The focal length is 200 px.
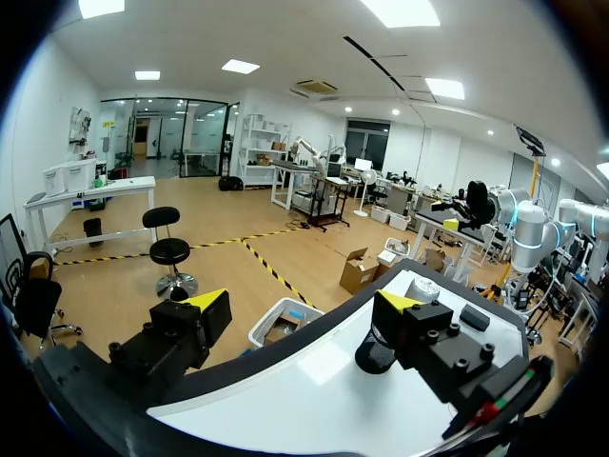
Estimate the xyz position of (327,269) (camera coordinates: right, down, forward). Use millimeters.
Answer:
(242, 497, 2032)

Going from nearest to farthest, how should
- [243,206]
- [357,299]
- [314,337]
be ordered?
1. [314,337]
2. [357,299]
3. [243,206]

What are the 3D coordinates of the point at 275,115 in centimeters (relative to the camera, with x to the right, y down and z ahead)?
(-76.2, -279.5, 474.7)

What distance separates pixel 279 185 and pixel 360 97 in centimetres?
304.5

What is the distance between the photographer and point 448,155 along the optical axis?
3.808 meters

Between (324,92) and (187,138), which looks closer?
(324,92)

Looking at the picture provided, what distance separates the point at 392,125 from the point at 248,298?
18.822ft

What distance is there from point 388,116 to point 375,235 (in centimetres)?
354.5

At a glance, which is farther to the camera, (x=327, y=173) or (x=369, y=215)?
(x=369, y=215)

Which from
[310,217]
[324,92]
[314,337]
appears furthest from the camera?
[324,92]

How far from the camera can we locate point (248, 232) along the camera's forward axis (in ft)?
8.310

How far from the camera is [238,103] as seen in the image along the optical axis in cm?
468.2

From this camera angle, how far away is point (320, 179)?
2838 mm

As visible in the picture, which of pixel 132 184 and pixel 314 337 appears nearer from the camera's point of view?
pixel 314 337

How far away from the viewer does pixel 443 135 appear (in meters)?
3.774

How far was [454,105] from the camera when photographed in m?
2.378

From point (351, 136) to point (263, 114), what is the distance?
3.004m

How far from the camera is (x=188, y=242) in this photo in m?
2.025

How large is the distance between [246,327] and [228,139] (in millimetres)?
5605

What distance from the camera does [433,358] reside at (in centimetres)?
4.8

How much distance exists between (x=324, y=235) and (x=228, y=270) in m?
1.499

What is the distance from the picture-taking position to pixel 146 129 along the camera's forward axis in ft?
12.546

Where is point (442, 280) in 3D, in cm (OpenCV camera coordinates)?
(52.9, 22.6, 61.9)
